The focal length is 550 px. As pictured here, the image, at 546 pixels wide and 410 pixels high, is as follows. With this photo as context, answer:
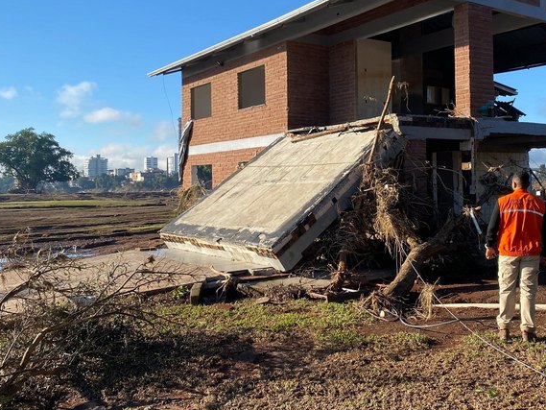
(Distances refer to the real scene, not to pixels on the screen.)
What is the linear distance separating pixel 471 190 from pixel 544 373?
246 inches

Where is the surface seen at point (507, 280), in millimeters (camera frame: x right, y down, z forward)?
(2543, 823, 5783)

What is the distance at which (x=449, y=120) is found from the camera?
10316 mm

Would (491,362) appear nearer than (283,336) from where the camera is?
Yes

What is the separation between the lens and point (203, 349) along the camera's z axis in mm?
6061

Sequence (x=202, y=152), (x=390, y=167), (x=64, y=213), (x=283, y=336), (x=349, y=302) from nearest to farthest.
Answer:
(x=283, y=336) < (x=349, y=302) < (x=390, y=167) < (x=202, y=152) < (x=64, y=213)

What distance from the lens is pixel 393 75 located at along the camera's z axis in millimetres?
15875

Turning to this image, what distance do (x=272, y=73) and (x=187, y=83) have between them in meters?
5.33

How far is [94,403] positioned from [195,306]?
3218mm

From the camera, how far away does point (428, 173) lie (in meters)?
11.1

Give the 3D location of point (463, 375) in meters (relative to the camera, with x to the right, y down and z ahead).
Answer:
(1.69, 1.52, 4.73)

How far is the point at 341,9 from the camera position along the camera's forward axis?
491 inches

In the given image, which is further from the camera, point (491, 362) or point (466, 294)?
point (466, 294)

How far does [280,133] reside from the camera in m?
14.5

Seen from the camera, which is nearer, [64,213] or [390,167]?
[390,167]

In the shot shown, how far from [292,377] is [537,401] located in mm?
2105

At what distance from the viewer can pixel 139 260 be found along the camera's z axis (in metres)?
12.0

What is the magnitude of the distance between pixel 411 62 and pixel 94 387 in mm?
13547

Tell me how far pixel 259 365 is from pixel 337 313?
202 cm

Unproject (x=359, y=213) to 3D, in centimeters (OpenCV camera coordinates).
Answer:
(137, 14, 865)

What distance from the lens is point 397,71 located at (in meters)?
16.1

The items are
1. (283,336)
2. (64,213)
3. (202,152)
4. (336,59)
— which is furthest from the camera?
(64,213)

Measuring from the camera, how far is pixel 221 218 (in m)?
10.7
